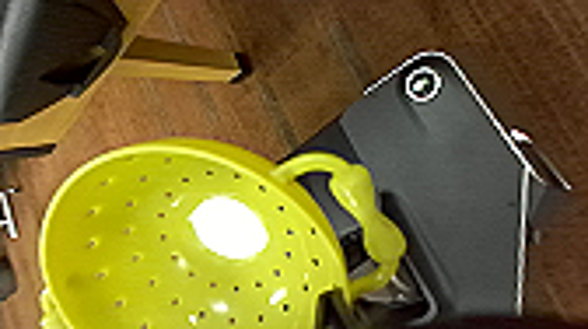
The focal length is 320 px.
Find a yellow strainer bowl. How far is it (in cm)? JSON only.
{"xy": [187, 239], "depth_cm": 16.6}
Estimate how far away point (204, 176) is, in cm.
15.5
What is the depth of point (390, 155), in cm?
58.1
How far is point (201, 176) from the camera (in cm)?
15.5
